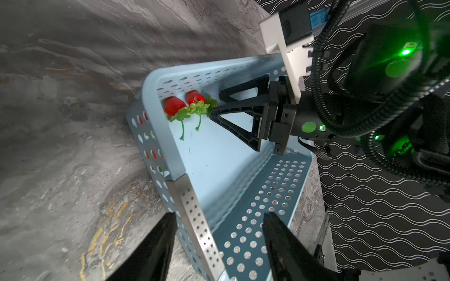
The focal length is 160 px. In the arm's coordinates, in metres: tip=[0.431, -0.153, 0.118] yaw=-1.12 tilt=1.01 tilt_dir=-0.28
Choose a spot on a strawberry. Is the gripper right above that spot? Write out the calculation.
Strawberry: at (177, 109)
Where the gripper would land: (199, 216)
Error right in the image ≈ 0.013 m (as if seen from straight overhead; perspective puts the point's pixel left of the landing spot)
Error up in the image ≈ 0.093 m
Image right, in the arm's axes = (cos(yaw), sin(yaw)) = (cos(-1.12), sin(-1.12)) = (0.436, -0.900)
Image up, in the arm's axes = (-sin(yaw), cos(yaw)) = (0.900, 0.436)
Move = error right × image right + error up × image up = 0.013 × (0.436, -0.900) + 0.093 × (0.900, 0.436) = (0.089, 0.029) m
Target = tip + move = (0.431, -0.153) + (0.089, 0.029) = (0.520, -0.124) m
Length of the move = √(0.089² + 0.029²) = 0.094 m
Lined up (within 0.02 m)? 0.094 ≥ 0.02, so no
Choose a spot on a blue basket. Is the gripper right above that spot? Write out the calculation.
Blue basket: at (246, 183)
Where the gripper would land: (199, 216)
Error right in the image ≈ 0.176 m
Error up in the image ≈ 0.008 m
Image right, in the arm's axes = (cos(yaw), sin(yaw)) = (cos(-1.12), sin(-1.12)) = (0.436, -0.900)
Image up, in the arm's axes = (-sin(yaw), cos(yaw)) = (0.900, 0.436)
Move = error right × image right + error up × image up = 0.176 × (0.436, -0.900) + 0.008 × (0.900, 0.436) = (0.084, -0.155) m
Target = tip + move = (0.431, -0.153) + (0.084, -0.155) = (0.515, -0.308) m
Length of the move = √(0.084² + (-0.155)²) = 0.176 m
Lined up (within 0.02 m)? 0.176 ≥ 0.02, so no
